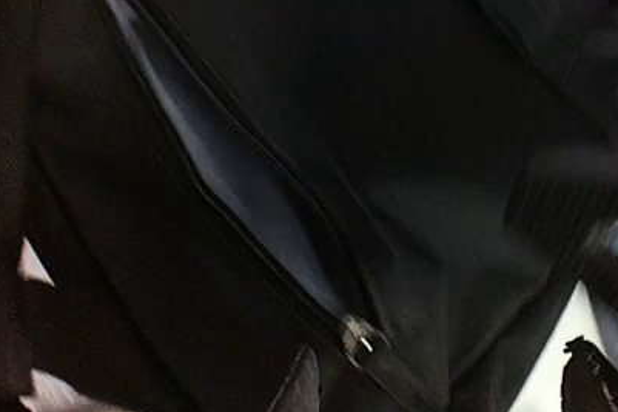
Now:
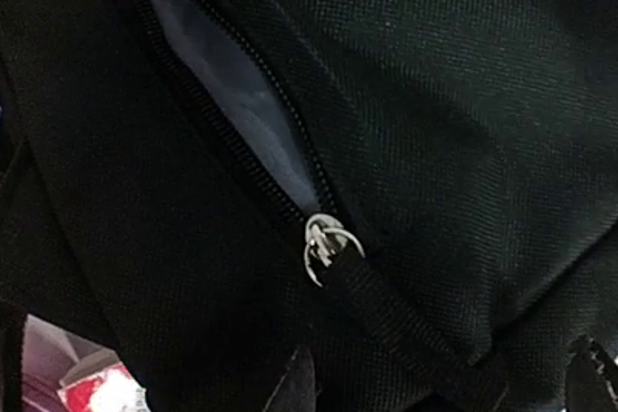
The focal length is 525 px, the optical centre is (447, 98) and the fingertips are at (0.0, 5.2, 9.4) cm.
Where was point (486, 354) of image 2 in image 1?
[448, 401]
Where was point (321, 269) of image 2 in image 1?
[360, 355]
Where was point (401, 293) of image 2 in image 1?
[407, 367]
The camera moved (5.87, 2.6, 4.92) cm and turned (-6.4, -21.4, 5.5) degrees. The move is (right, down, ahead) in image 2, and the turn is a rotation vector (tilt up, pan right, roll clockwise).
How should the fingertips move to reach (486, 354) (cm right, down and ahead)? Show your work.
Same point in image 1: (448, 401)
Lens distortion: significant, but it mostly cancels in the depth
Without the rotation = (448, 401) rotated by (6.4, 21.4, -5.5) degrees = (676, 337)
Parallax in x = 676 - 486 = 190 px
Pixels from centre = 676 - 447 = 229 px
Depth = (focal length * move right - pixels from centre * move ahead) / parallax = (525 * 5.87 - 229 * 4.92) / 190 = (3081.75 - 1126.68) / 190 = 1955.07 / 190 = 10.3 cm
Right of the camera ≈ 0.8 cm
Down from the camera ≈ 5.4 cm
Offset = (right, down, depth) - fingertips = (0.8, 5.4, 10.3) - (0.0, 5.2, 9.4) = (0.8, 0.2, 0.9) cm
Between the fingers? maybe
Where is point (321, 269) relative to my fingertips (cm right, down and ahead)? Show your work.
Same point in image 1: (360, 355)
Lens distortion: significant, but it mostly cancels in the depth
Without the rotation = (360, 355) rotated by (6.4, 21.4, -5.5) degrees = (580, 286)
Parallax in x = 580 - 321 = 259 px
Pixels from centre = 580 - 447 = 133 px
Depth = (focal length * move right - pixels from centre * move ahead) / parallax = (525 * 5.87 - 133 * 4.92) / 259 = (3081.75 - 654.36) / 259 = 2427.39 / 259 = 9.4 cm
Right of the camera ≈ -2.4 cm
Down from the camera ≈ 3.2 cm
Offset = (right, down, depth) - fingertips = (-2.4, 3.2, 9.4) - (0.0, 5.2, 9.4) = (-2.4, -2.0, 0.0) cm
Between the fingers? maybe
